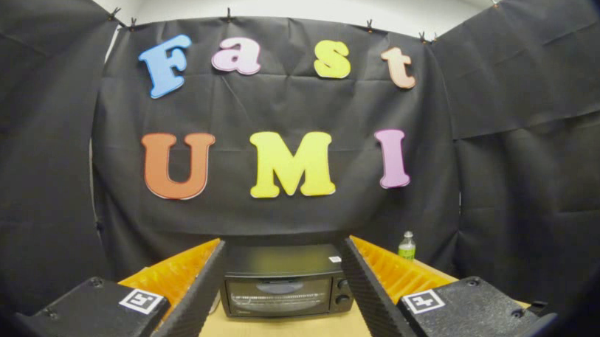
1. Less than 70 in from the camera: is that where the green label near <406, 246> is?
yes
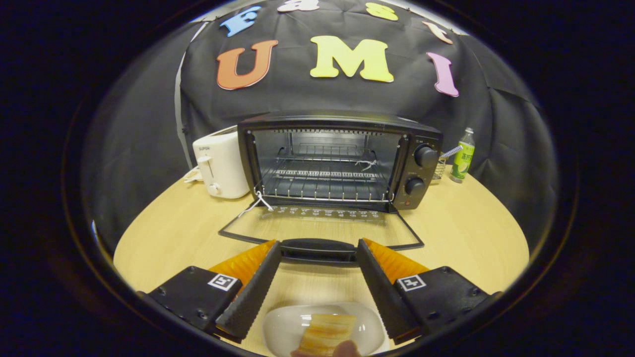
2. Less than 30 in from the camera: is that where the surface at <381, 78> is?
yes
